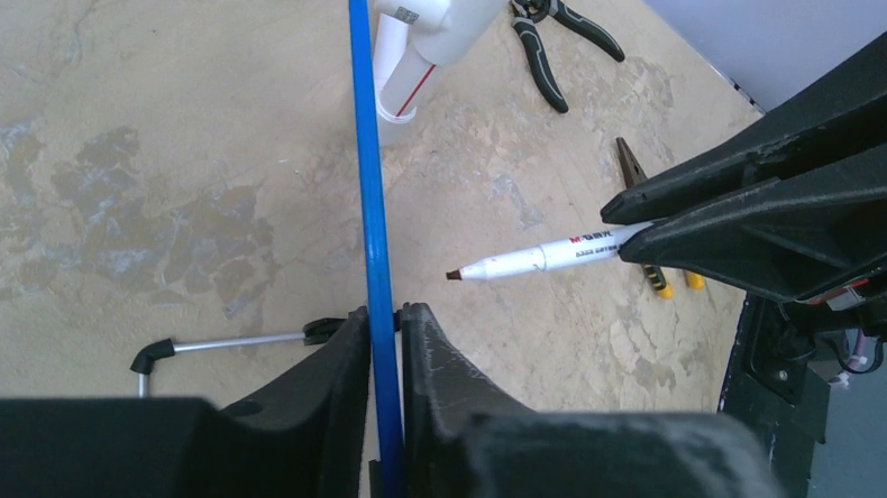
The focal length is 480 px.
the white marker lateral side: right
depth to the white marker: 16 cm
